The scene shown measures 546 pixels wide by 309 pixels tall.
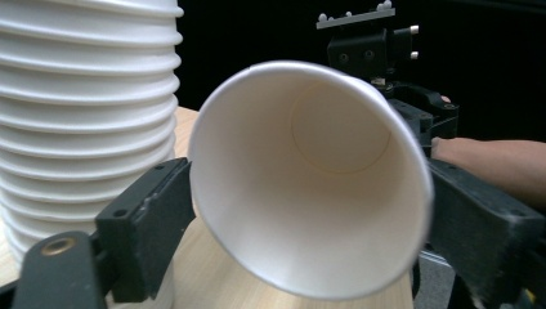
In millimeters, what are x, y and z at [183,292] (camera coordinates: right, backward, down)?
(-76, -238, 119)

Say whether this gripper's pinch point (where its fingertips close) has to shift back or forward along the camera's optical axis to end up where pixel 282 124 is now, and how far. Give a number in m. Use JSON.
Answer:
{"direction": "forward", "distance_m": 0.021}

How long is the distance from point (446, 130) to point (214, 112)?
13.7 centimetres

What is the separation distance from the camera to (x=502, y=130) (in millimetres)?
623

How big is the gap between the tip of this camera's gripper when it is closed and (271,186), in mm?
25

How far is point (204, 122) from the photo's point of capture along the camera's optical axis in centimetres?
10.4

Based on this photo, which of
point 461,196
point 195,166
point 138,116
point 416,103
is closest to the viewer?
point 461,196

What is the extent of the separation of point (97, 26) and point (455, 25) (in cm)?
68.9

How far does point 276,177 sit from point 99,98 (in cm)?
8.3

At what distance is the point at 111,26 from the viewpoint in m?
0.110

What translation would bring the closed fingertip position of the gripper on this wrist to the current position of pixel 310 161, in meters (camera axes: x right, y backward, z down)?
(0.010, -0.032, -0.003)

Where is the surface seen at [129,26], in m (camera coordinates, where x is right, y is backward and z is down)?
(-0.059, -0.114, -0.053)

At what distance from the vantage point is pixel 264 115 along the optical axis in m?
0.122

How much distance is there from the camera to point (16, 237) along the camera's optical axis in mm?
142

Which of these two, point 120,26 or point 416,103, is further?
point 416,103

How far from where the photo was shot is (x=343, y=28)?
0.687 feet

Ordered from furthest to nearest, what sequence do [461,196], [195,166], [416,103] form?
1. [416,103]
2. [195,166]
3. [461,196]

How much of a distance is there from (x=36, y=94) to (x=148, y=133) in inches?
1.77

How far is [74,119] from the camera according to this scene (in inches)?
4.52

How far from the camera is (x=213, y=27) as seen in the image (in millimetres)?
798

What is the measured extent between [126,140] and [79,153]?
0.020 meters

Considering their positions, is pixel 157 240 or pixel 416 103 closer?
pixel 157 240

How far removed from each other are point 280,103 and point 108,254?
0.281 ft

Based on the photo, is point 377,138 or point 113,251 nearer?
point 113,251

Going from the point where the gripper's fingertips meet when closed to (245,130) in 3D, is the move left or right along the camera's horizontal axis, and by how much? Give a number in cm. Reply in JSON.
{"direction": "left", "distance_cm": 2.2}

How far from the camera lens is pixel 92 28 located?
10.6 cm

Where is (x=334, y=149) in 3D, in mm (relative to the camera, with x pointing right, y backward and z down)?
(31, -140, -2)
